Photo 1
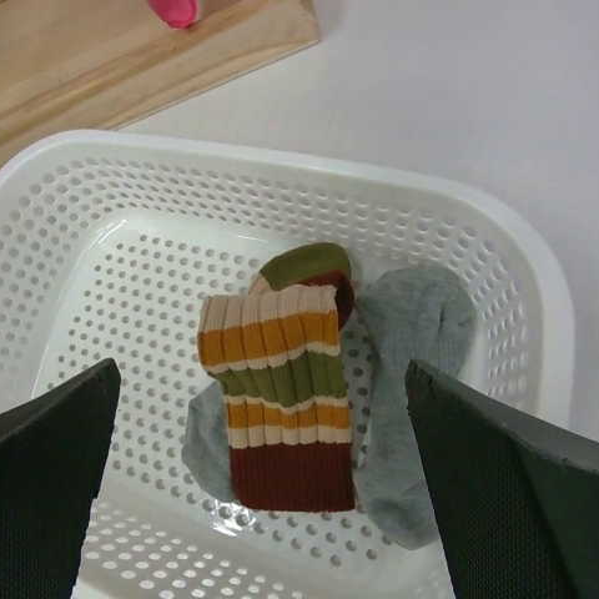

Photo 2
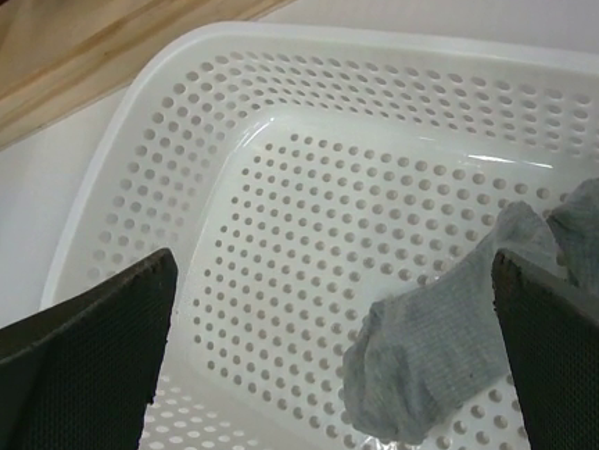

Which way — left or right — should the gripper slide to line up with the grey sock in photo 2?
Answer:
Right.
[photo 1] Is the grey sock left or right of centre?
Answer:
Left.
